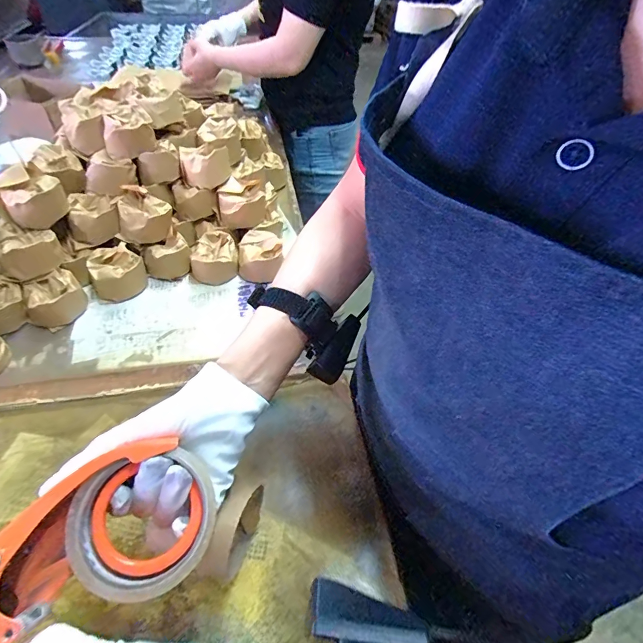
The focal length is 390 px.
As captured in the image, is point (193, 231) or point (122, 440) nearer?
point (122, 440)

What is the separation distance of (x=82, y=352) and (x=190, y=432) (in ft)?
1.024

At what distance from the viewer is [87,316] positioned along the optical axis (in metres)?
0.566

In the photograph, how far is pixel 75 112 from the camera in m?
0.620

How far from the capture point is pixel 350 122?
116.4 cm

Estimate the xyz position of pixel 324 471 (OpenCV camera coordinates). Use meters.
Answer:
(0.003, 0.166, 0.443)

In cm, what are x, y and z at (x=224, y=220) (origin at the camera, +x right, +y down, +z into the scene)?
(-16.5, -17.2, 64.9)

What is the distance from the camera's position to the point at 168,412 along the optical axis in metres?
0.308

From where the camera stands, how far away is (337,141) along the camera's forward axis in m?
1.168

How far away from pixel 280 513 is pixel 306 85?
107.6 centimetres

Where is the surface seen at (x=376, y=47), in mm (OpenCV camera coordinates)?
(152, -772, 1067)

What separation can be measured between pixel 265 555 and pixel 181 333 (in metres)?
0.310

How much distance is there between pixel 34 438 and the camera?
0.443m

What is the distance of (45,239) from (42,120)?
757mm

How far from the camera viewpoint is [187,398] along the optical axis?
1.041 ft

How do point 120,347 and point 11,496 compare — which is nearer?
point 11,496

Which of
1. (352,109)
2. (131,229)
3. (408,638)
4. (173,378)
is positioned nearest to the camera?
(408,638)

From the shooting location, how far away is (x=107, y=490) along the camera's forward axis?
0.272 m

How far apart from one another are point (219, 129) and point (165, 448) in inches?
23.62

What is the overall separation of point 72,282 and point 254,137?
48.4 cm

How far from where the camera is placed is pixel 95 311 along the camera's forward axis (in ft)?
1.875

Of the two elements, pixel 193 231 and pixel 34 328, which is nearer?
pixel 34 328

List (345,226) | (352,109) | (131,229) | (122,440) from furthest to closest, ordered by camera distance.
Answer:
(352,109), (131,229), (345,226), (122,440)
